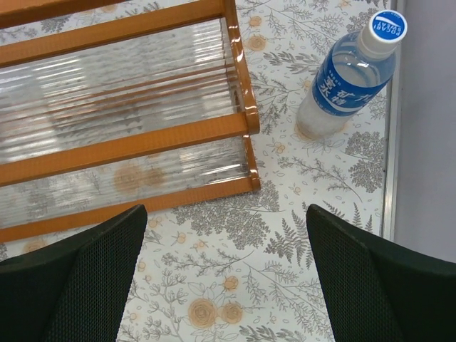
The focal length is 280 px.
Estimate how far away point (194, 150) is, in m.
0.42
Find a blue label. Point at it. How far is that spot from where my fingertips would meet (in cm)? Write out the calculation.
Where the fingertips would meet: at (225, 210), depth ~ 14.9 cm
Blue label: at (388, 25), depth ~ 21.3 cm
Forward = object depth - fingertip depth = 21.3 - 14.9 = 6.4 cm
Right of the fingertips ~ 12.5 cm
Down from the fingertips ~ -13.4 cm
Straight-line distance = sqrt(forward**2 + right**2 + down**2) = sqrt(6.4**2 + 12.5**2 + (-13.4)**2) = 19.4 cm
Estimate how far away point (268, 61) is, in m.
0.44
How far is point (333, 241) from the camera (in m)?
0.11
